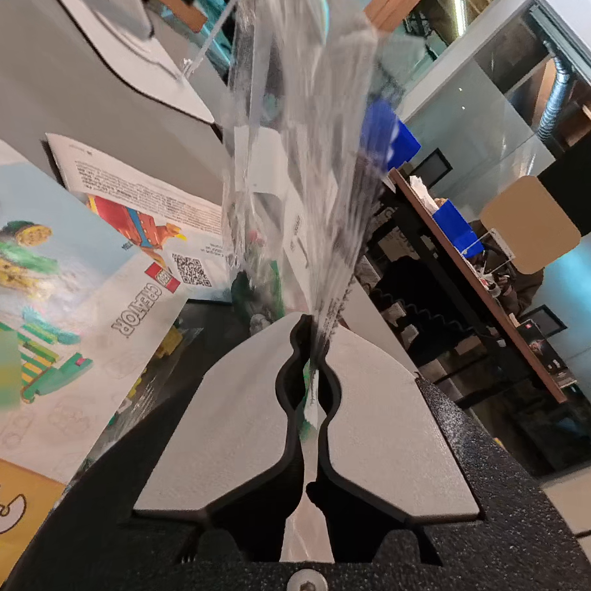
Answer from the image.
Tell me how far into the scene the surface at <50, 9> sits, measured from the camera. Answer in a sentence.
The depth is 390 mm.

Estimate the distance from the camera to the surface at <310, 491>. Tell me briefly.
Close to 216 mm.

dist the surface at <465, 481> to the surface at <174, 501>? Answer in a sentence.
That's roughly 55 mm.

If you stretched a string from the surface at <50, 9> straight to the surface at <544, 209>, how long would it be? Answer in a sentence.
It's about 1543 mm.

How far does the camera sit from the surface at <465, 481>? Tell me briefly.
Estimated at 63 mm.

